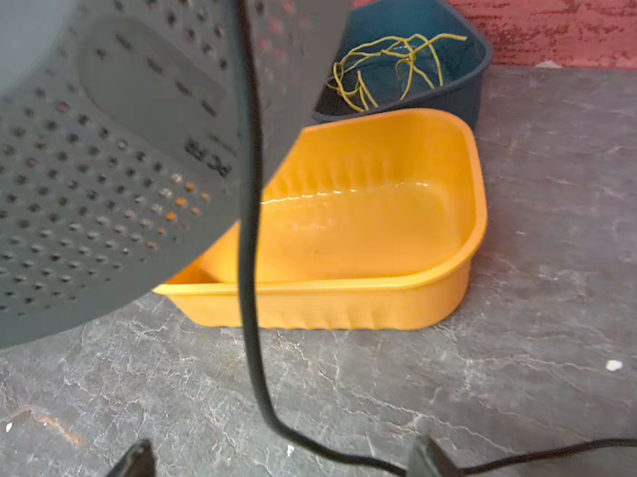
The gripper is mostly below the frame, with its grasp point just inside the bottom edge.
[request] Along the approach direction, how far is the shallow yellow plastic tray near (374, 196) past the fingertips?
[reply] About 265 millimeters.
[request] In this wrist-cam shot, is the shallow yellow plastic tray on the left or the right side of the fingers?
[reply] Right.
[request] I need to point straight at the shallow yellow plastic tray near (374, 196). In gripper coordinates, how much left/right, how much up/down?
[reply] Right: 90 millimeters / down: 38 millimeters.
